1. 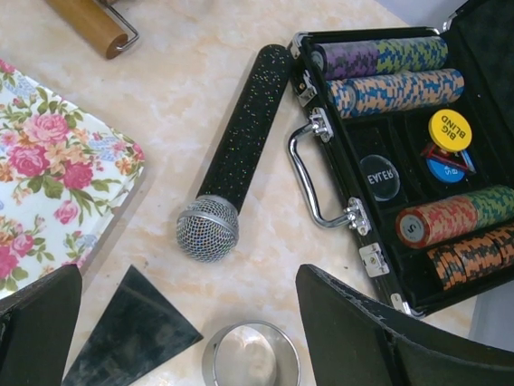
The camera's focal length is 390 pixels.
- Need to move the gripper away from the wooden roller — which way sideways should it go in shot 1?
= right
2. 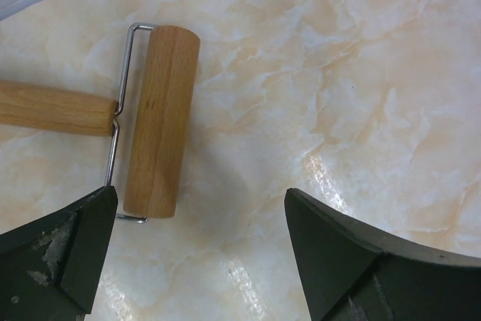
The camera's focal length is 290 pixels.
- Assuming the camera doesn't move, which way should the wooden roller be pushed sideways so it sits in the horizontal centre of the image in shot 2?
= right
